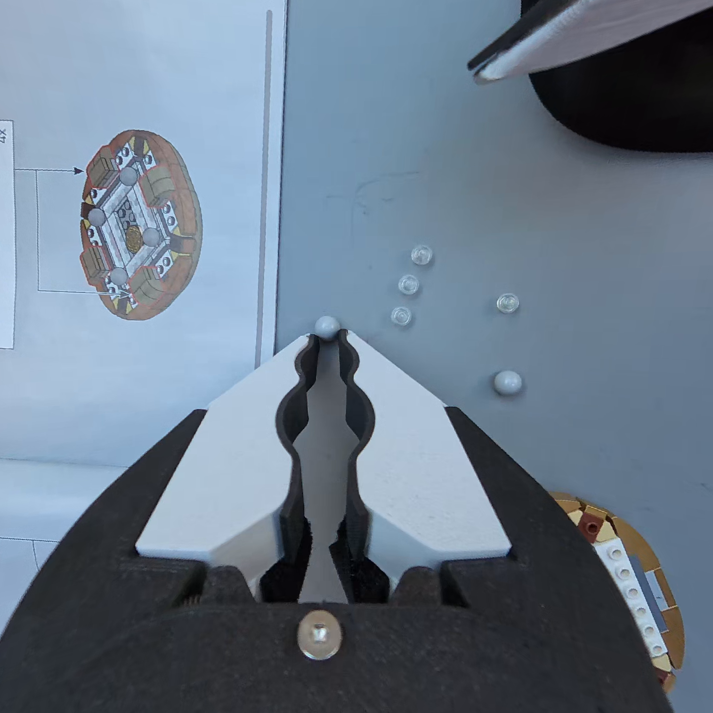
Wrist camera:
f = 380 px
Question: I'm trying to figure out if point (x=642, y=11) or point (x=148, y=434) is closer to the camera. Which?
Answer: Point (x=642, y=11).

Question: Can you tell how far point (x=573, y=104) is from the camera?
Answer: 145 millimetres.

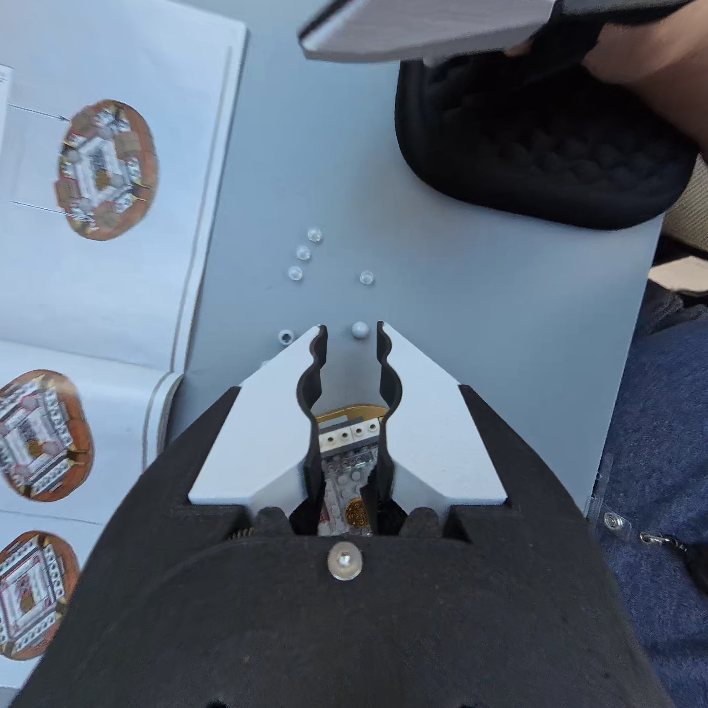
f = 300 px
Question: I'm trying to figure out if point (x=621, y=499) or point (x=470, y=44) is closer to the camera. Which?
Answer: Point (x=470, y=44).

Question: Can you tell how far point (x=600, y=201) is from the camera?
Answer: 170 millimetres.

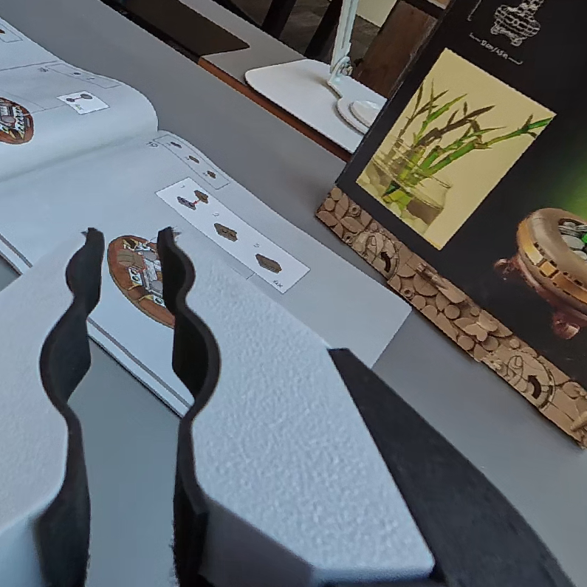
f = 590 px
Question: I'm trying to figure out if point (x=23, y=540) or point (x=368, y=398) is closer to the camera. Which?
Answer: Point (x=23, y=540).

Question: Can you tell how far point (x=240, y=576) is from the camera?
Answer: 72 millimetres.

